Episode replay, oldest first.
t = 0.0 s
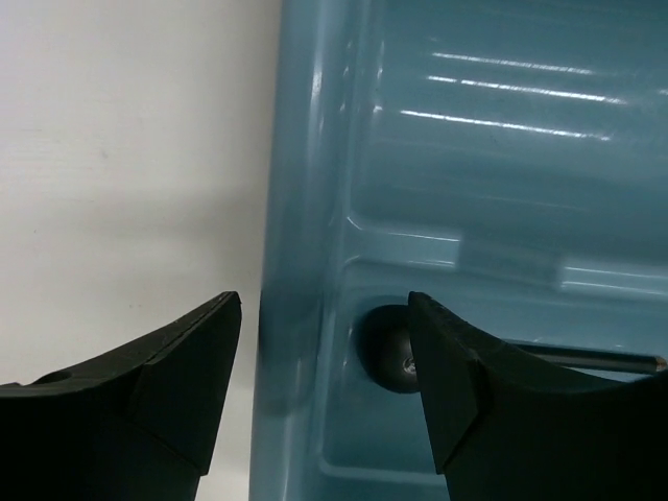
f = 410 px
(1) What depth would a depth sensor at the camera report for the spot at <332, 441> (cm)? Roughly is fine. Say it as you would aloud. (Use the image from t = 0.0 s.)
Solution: twenty-three centimetres
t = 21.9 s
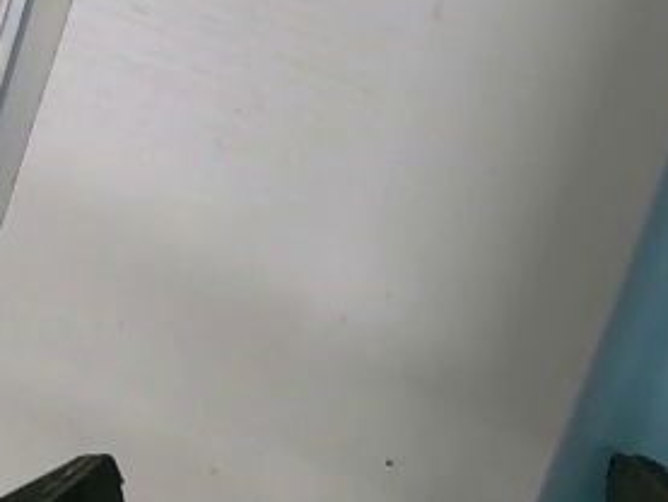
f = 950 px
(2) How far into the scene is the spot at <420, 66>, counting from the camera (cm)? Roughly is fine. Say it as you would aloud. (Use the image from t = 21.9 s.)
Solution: twenty-five centimetres
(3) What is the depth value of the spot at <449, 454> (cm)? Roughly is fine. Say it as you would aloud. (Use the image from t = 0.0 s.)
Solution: ten centimetres
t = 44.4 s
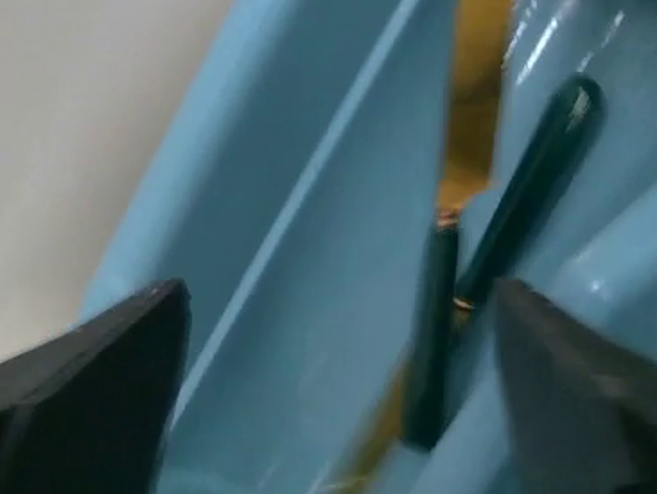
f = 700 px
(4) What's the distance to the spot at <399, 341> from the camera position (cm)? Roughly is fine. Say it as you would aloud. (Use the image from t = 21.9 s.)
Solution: twenty-five centimetres
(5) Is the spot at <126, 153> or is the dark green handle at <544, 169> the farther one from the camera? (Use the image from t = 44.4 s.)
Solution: the spot at <126, 153>
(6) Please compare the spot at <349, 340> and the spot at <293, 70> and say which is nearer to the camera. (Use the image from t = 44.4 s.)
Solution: the spot at <293, 70>
